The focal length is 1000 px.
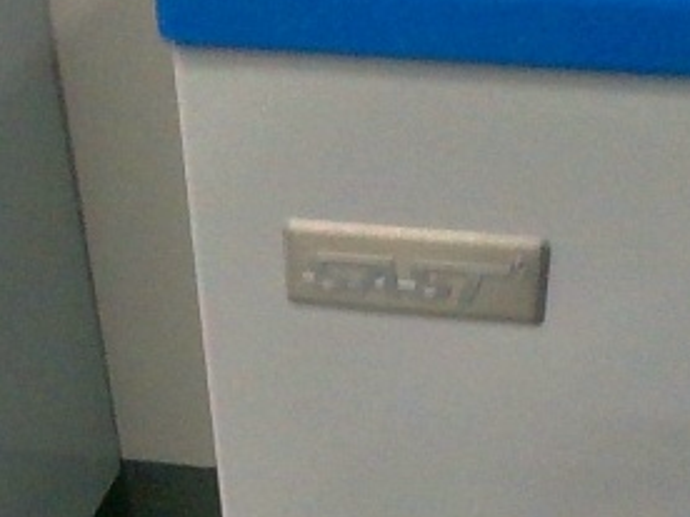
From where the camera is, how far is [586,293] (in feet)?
0.88

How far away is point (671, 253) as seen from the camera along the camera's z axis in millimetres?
259

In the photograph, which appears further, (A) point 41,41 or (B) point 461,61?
(A) point 41,41

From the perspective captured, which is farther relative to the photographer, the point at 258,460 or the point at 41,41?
the point at 41,41

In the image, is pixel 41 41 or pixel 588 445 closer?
pixel 588 445

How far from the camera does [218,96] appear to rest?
0.895 ft

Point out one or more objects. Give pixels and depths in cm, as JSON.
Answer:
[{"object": "small metal nameplate", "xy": [416, 270], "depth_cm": 27.9}]

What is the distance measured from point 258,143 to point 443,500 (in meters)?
0.12

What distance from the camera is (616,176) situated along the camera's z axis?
255mm

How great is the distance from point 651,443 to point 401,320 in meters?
0.08

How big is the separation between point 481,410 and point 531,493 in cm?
3.3

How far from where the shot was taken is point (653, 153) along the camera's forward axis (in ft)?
0.82

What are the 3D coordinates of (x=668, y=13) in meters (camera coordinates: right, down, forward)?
(0.075, -0.056, 0.235)

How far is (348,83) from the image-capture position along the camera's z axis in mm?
263

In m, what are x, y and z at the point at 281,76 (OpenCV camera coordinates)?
(-0.016, -0.046, 0.266)

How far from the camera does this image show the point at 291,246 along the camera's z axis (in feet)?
0.94

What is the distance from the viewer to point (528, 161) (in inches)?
10.19

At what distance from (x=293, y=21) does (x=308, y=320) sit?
8.5 centimetres
